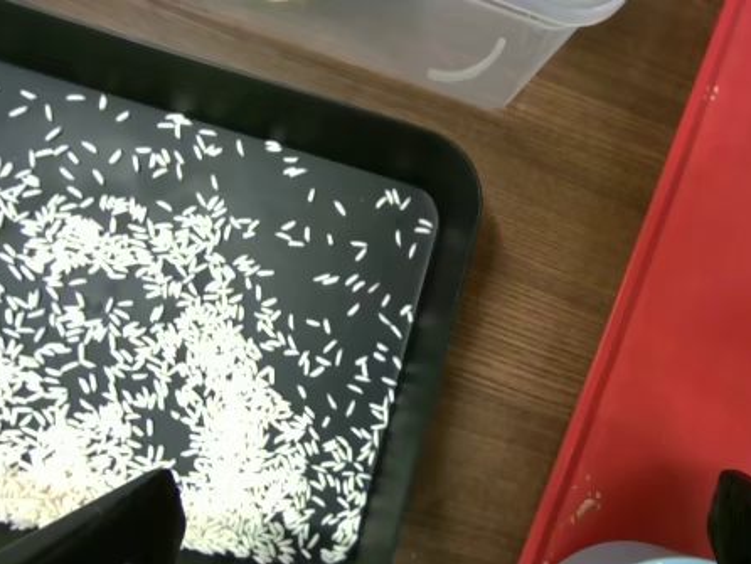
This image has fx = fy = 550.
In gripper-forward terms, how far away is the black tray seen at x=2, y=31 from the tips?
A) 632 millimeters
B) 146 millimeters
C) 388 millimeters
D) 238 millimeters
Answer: B) 146 millimeters
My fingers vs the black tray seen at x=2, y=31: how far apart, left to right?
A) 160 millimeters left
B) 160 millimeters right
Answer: A) 160 millimeters left
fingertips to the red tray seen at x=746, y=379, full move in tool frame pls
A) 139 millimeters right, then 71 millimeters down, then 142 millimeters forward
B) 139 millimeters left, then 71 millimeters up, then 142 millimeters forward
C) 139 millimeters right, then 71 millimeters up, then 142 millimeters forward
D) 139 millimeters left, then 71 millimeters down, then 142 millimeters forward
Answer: A) 139 millimeters right, then 71 millimeters down, then 142 millimeters forward
